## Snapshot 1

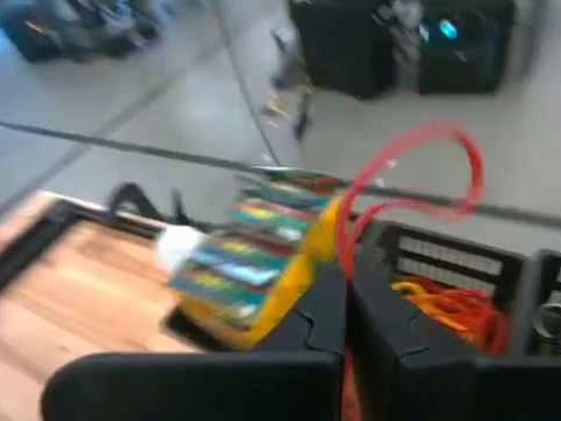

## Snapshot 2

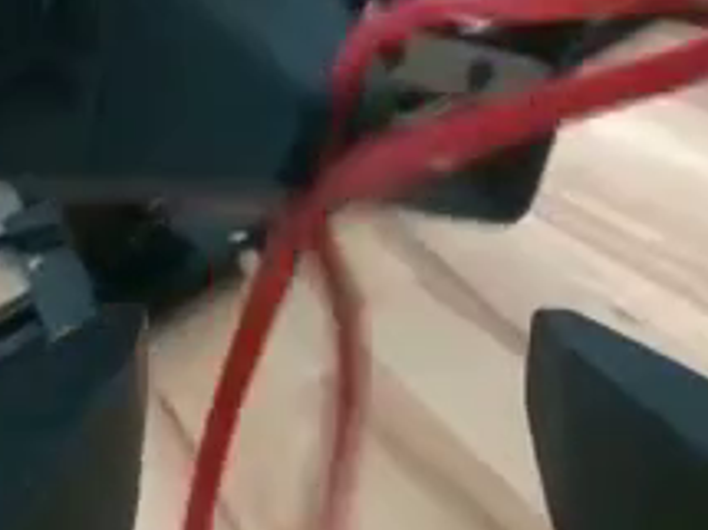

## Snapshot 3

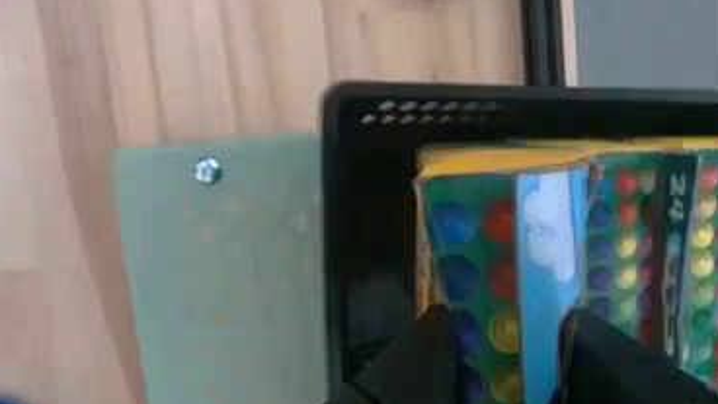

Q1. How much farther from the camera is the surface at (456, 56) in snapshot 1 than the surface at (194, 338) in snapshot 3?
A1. 1.85 m

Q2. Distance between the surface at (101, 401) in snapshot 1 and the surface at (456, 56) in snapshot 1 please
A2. 2.46 m

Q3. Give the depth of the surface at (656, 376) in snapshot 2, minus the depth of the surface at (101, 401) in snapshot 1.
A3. 0.05 m

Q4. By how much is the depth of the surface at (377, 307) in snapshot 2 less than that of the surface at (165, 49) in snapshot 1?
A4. 3.49 m

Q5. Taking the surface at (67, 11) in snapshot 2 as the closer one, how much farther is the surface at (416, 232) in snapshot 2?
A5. 0.46 m

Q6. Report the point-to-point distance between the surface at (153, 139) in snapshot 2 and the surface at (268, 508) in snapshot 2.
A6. 0.35 m

